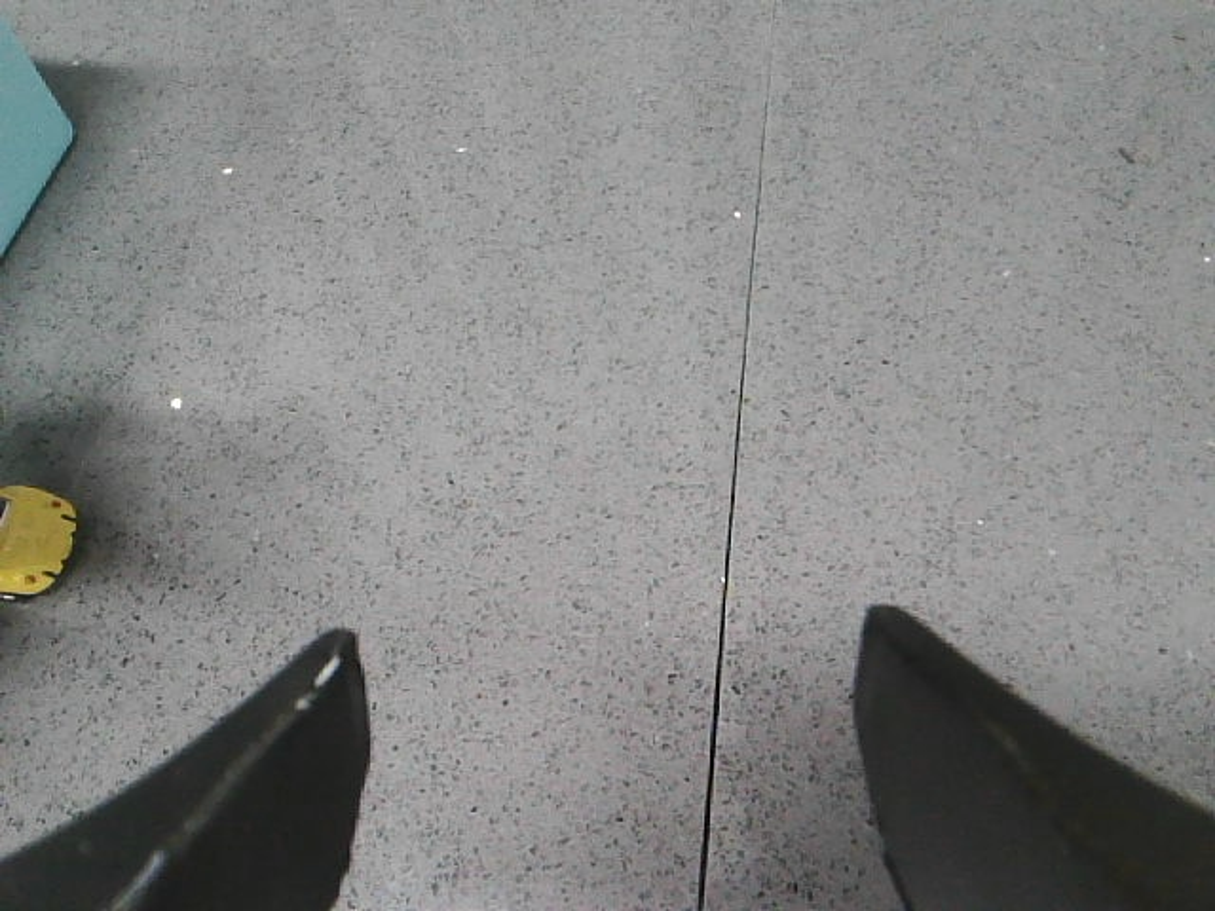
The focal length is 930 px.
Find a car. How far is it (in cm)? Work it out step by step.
Position in the image: (35, 517)
Endpoints: (37, 488), (37, 593)
Size in the image = 593 - 488 = 105 px
Actual size ≈ 4.3 cm
Depth = focal length × actual size / size in the image = 930 × 4.3 / 105 = 38.1 cm
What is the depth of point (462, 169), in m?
0.48
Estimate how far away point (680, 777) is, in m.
0.33
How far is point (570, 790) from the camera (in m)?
0.33
